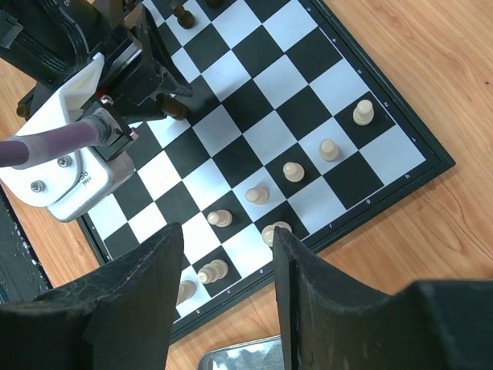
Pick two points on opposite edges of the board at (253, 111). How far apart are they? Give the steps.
Actual span ≈ 31.2 cm
Endpoints: (81, 223), (357, 45)
Span in the image = √((357 − 81)² + (223 − 45)²) = 328 px
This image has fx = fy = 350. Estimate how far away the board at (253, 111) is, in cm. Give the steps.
Distance = focal length × actual span ÷ span in the image = 350 × 31.2 ÷ 328 = 33.3 cm
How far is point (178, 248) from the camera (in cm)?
13.9
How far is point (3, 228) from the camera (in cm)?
41.7
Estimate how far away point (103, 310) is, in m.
0.064
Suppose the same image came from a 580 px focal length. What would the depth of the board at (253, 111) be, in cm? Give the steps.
Distance = focal length × actual span ÷ span in the image = 580 × 31.2 ÷ 328 = 55.2 cm
